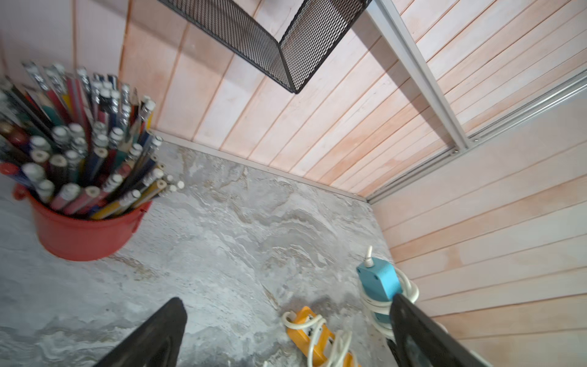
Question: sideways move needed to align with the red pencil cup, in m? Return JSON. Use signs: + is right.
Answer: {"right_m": -0.206}

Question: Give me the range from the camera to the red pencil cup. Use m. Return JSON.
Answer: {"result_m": 0.202}

